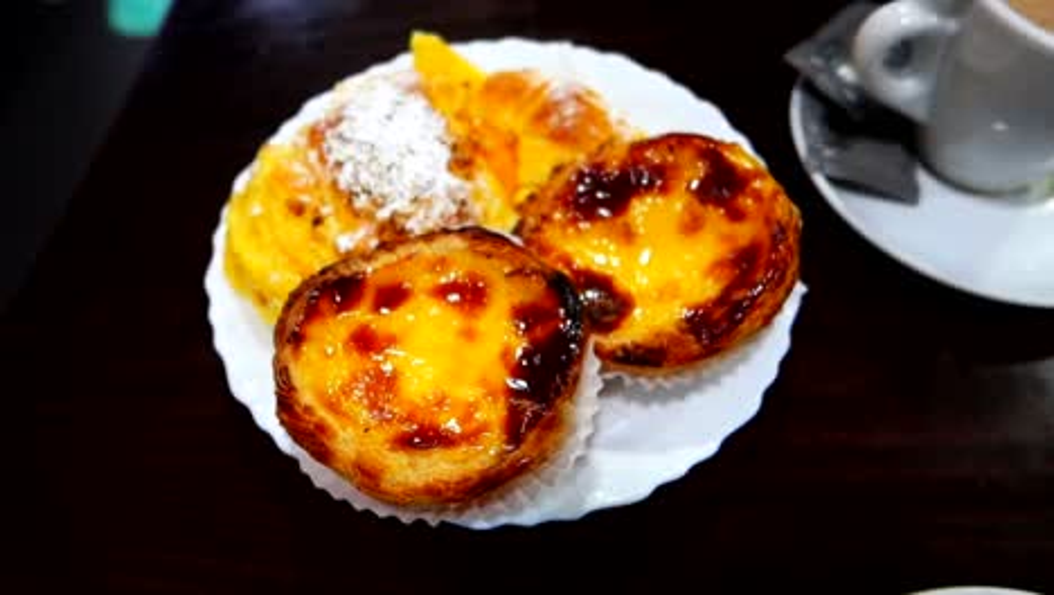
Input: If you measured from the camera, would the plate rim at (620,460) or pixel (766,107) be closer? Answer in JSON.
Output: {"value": "plate rim at (620,460)"}
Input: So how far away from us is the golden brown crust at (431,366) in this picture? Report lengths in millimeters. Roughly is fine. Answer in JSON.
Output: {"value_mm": 373}
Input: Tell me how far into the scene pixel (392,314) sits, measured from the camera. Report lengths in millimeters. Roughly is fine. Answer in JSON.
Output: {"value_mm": 378}
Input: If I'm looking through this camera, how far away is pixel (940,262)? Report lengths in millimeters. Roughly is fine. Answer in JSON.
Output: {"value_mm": 424}
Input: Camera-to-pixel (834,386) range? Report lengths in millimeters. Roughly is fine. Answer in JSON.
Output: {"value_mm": 414}
